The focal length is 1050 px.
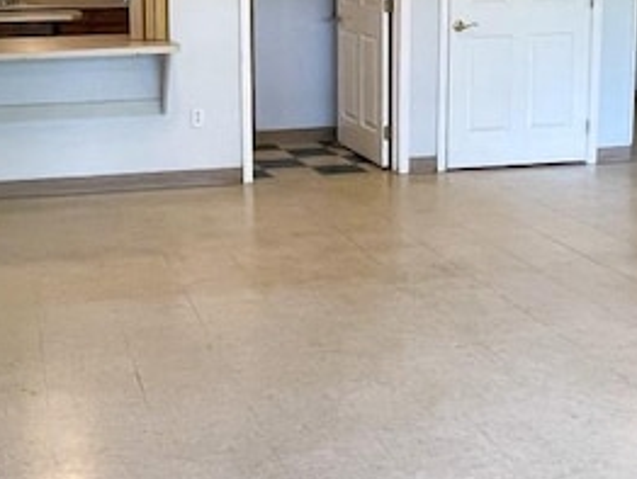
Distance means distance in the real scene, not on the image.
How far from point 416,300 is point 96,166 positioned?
247cm

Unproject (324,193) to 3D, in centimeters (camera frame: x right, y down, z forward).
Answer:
(3, -27, 608)

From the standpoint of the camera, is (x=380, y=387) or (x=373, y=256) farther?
(x=373, y=256)

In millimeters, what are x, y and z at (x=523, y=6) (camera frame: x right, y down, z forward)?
(1236, -1422, 6467)

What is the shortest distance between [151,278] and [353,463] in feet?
5.73

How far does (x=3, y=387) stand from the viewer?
3353 mm

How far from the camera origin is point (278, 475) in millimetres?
2903

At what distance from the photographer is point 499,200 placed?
591cm

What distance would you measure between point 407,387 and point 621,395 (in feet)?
2.11

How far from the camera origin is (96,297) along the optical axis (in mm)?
4221

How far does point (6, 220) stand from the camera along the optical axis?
537 centimetres

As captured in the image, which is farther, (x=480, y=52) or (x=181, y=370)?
(x=480, y=52)

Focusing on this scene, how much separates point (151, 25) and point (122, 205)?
1050 mm

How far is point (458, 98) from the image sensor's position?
6.51 m

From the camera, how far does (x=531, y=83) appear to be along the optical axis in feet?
21.8

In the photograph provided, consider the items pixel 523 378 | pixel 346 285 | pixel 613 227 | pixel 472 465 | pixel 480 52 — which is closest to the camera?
pixel 472 465

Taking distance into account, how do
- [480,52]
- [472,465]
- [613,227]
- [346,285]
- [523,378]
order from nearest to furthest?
[472,465] < [523,378] < [346,285] < [613,227] < [480,52]

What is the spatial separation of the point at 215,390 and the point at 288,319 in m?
0.69

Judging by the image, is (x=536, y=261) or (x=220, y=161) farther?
(x=220, y=161)

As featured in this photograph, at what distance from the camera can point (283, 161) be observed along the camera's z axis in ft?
22.6

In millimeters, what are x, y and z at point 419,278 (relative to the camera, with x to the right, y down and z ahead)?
(413, 154, 4571)

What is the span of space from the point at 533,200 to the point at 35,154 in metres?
2.78

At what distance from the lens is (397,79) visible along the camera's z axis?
643 centimetres
